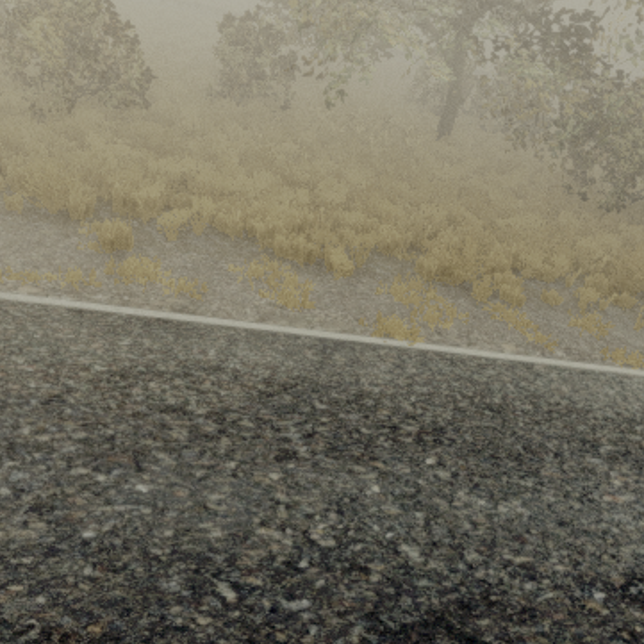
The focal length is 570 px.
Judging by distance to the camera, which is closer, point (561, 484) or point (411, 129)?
point (561, 484)

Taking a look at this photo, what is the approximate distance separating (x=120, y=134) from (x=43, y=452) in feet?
30.9

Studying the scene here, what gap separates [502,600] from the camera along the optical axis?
3.81 m

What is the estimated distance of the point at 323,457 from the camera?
4765 millimetres

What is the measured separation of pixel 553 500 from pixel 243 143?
10.3 metres

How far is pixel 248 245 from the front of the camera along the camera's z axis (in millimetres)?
8919

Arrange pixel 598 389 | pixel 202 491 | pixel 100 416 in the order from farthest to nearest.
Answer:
pixel 598 389, pixel 100 416, pixel 202 491

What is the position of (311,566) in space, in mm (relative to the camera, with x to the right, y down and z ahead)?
(-65, 1659, 3814)

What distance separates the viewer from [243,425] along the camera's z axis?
16.3 feet

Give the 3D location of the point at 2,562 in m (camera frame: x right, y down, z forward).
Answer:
(-1.91, 1.46, 3.51)

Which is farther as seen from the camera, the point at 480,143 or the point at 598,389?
the point at 480,143

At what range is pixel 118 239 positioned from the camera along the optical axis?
796 cm

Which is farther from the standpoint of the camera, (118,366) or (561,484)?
(118,366)

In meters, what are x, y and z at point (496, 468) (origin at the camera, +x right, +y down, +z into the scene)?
(1.58, 1.32, 5.01)

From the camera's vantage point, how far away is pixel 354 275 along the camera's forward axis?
341 inches

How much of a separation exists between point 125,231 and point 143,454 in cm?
424

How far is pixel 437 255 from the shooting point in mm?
9202

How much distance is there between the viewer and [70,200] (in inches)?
332

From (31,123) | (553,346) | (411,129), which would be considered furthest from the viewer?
(411,129)

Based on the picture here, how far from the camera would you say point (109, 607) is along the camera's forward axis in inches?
132

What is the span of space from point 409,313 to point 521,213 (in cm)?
630

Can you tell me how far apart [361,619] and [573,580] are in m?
1.69

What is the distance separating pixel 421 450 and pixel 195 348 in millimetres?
2516
